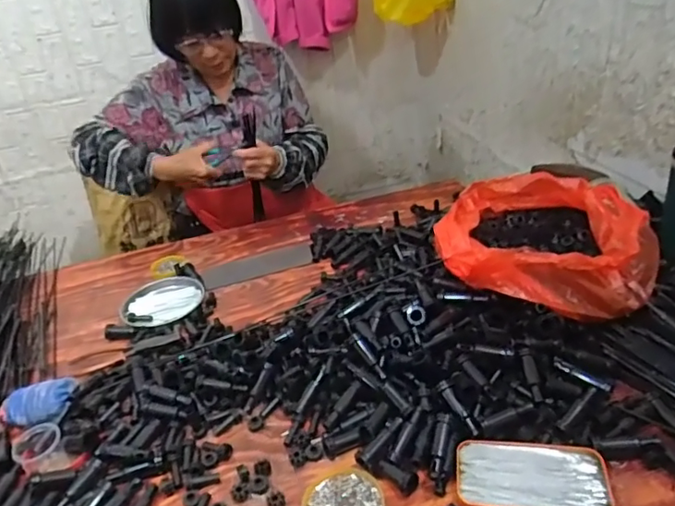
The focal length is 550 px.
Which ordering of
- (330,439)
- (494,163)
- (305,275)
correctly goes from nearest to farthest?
(330,439), (305,275), (494,163)

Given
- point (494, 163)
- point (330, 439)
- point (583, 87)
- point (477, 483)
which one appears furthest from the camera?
point (494, 163)

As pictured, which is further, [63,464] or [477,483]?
[63,464]

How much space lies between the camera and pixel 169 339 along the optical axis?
2.677ft

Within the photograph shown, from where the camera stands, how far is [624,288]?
0.723 meters

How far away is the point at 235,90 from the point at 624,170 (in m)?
0.894

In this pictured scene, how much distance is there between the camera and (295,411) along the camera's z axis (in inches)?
26.51

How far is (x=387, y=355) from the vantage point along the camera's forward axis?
27.32 inches

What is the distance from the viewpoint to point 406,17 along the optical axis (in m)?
1.551

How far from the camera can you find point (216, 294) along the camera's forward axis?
3.108 ft

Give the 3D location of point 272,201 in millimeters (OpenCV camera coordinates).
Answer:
(-165, -131, 1402)

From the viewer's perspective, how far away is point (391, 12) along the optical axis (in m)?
1.533

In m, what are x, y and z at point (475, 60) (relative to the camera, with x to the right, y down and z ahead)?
(0.379, -0.532, 1.518)

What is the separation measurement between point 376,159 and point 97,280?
130.5 centimetres

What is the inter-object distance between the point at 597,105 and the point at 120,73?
4.443ft

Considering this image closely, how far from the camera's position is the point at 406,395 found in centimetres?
66.6

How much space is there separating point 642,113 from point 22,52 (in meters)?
1.640

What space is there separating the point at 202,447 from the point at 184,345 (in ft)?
0.662

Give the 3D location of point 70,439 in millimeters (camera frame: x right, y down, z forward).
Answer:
(-322, 224, 662)

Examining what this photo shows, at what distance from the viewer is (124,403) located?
2.393ft

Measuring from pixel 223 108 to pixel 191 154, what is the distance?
0.706 ft

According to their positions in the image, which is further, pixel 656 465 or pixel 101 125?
pixel 101 125

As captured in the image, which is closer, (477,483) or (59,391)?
(477,483)
